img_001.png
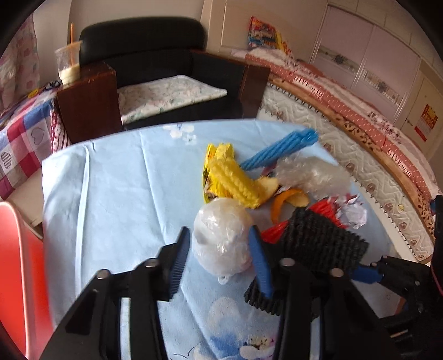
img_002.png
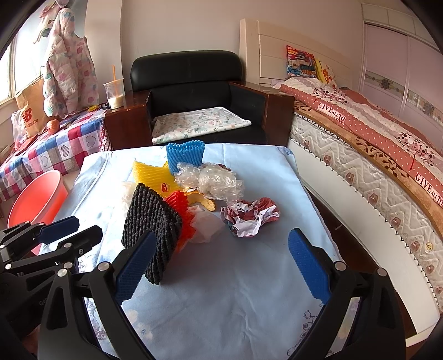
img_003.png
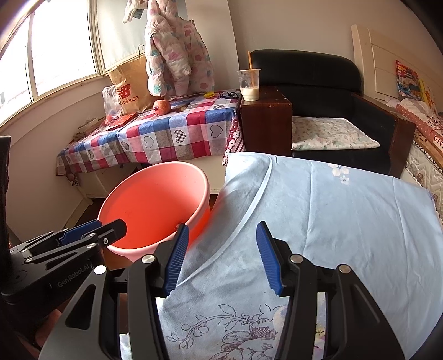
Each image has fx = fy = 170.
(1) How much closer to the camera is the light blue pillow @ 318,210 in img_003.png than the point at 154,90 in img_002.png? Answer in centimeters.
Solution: 68 cm
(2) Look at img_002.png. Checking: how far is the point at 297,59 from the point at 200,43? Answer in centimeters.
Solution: 81 cm
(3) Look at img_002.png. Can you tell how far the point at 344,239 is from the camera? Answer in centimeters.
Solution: 71 cm
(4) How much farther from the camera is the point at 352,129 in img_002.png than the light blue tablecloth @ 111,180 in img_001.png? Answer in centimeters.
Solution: 39 cm
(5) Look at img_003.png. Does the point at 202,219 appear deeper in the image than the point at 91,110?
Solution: no
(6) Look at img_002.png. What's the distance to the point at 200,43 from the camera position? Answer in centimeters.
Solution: 99 cm
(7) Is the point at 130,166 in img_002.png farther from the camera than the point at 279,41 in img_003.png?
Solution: no
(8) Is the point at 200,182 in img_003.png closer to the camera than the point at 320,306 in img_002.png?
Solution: no
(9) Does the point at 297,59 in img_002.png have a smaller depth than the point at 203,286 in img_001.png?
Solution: no
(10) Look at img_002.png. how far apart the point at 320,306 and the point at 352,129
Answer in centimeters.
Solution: 74 cm
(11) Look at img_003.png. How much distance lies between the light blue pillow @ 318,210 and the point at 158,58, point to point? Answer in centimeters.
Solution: 90 cm
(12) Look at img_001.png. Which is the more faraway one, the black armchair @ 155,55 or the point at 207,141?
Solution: the black armchair @ 155,55
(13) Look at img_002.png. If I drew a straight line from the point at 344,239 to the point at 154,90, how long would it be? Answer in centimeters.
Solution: 144 cm
